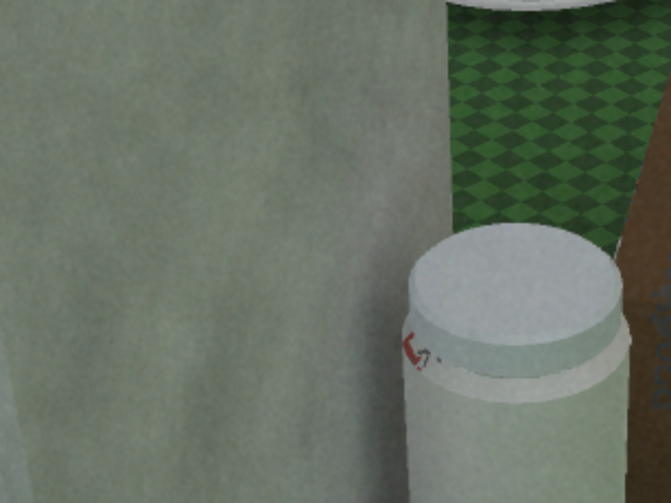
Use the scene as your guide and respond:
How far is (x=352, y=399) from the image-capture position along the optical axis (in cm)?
55.7

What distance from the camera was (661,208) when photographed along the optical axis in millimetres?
669

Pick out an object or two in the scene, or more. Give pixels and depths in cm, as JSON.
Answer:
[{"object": "jar", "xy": [516, 460], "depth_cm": 54.4}]

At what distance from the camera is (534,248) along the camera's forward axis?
1.833ft

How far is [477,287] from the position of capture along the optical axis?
54.4 centimetres

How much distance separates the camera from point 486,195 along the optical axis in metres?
0.854
